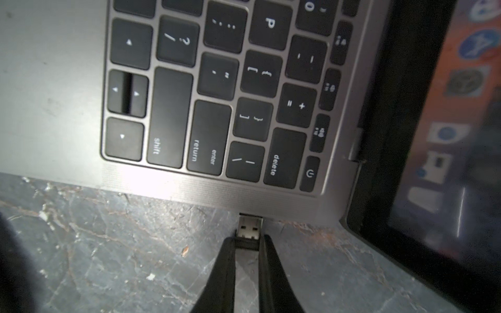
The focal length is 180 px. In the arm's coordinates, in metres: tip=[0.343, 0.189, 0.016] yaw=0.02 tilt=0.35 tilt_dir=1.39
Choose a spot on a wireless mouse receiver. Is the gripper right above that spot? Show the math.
Wireless mouse receiver: pixel (249, 229)
Going straight down, the gripper lands at: (247, 251)
Gap right in the picture: about 0.001 m
Gap up in the picture: about 0.011 m
Picture right, in the arm's axes = (cos(yaw), sin(yaw)) = (cos(0.02), sin(0.02)) = (1.000, 0.020)
Picture up, in the arm's axes = (-sin(yaw), cos(yaw)) = (-0.020, 1.000)
Move = gap right * picture right + gap up * picture up = 0.001 * (1.000, 0.020) + 0.011 * (-0.020, 1.000) = (0.001, 0.011) m
New position = tip + move = (0.343, 0.189) + (0.001, 0.011) = (0.344, 0.200) m
Distance to move = sqrt(0.001^2 + 0.011^2) = 0.011 m
Lined up (within 0.02 m)? 0.011 < 0.02, so yes
